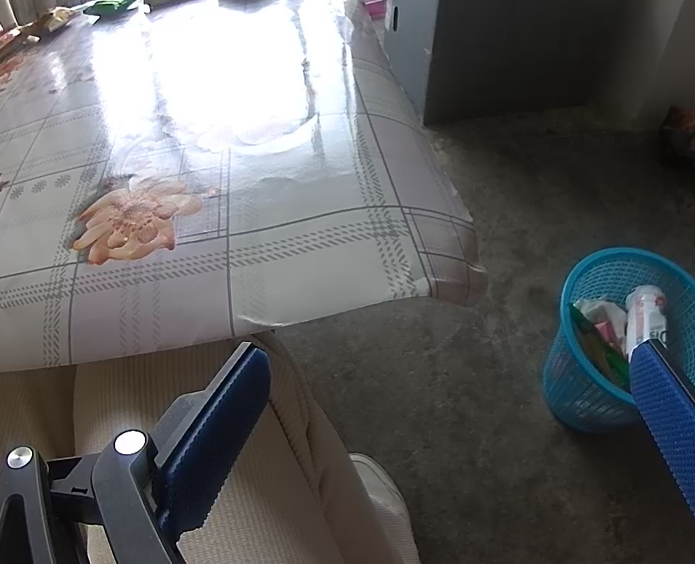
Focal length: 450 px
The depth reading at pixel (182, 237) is 24.6 centimeters.
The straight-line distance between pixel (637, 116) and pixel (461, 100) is 55.5 centimeters.
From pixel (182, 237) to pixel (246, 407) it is 16.6 centimeters.
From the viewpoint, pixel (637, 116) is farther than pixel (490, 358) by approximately 34.1 centimeters.
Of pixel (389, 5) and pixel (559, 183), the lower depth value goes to pixel (559, 183).
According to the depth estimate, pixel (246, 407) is 10.6 centimeters from the camera.
